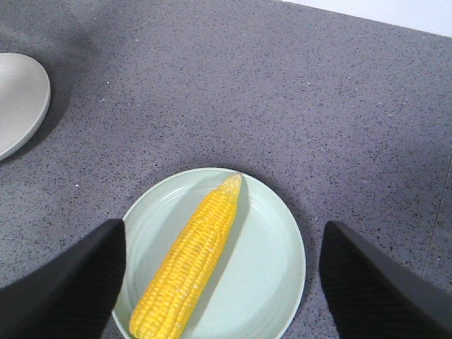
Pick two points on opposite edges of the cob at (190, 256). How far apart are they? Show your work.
Actual span ≈ 4.6 cm
Edge pixels: (171, 247), (214, 268)
Span in pixels = √((214 - 171)² + (268 - 247)²) = 48 px
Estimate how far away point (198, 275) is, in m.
0.322
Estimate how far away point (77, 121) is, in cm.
48.5
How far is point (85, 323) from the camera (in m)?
0.089
